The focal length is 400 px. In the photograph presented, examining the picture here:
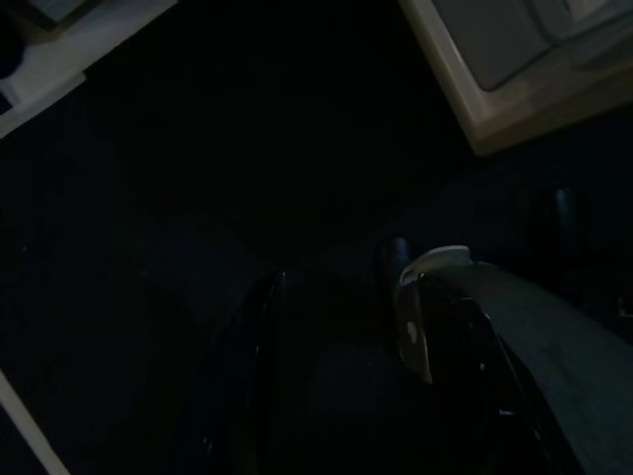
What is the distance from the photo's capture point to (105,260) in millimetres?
597

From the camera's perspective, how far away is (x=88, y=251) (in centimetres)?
59.5

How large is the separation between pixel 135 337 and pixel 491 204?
56.1cm

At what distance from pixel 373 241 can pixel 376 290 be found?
7.1 cm

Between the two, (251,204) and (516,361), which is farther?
(251,204)

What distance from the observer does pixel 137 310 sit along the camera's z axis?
1.974 ft

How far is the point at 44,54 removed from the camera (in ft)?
1.839

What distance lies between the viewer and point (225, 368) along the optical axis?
0.072m

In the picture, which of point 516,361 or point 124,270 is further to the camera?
point 124,270

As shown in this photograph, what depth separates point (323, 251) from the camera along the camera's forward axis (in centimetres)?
58.8

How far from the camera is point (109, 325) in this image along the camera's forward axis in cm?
60.2

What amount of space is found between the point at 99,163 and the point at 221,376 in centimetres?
60.8

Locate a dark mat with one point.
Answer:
(198,149)

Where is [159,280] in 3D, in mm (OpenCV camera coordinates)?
(-239, 65, 600)

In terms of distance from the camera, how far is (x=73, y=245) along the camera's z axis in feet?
1.945

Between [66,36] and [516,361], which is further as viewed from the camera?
[66,36]

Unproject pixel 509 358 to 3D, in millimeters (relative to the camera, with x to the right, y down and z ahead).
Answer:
(36, 23, 76)

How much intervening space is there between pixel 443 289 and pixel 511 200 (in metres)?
0.552
